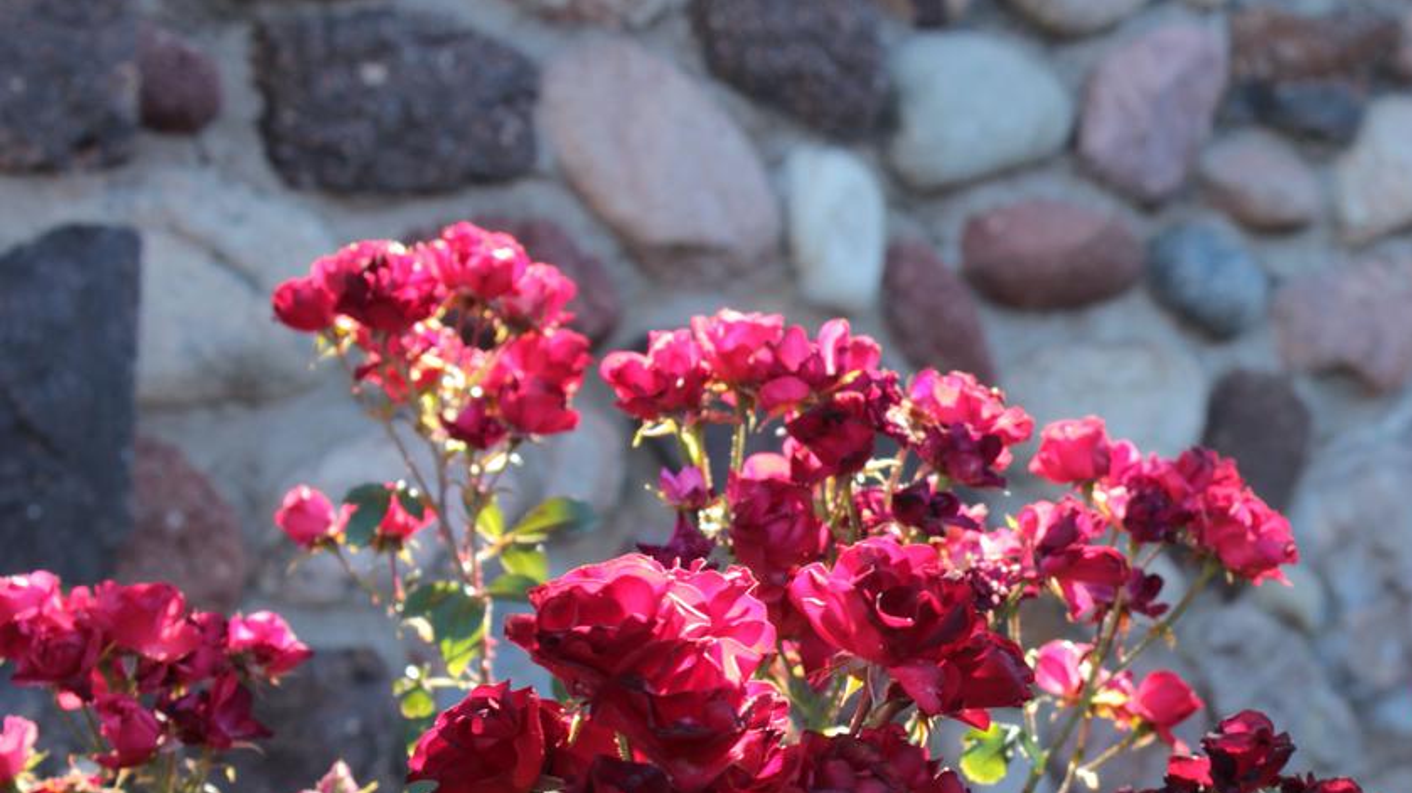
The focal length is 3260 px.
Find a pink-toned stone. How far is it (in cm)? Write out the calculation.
Pixel: (1050, 253)
Opposite edges: (962, 251), (1143, 258)
Apparent size = √((1143 − 962)² + (258 − 251)²) = 181 px
Real size ≈ 11.5 cm
Depth = focal length × real size ÷ apparent size = 3260 × 11.5 ÷ 181 = 207.1 cm
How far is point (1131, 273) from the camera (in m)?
2.155
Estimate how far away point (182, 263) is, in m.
1.666
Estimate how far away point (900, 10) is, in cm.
200.3
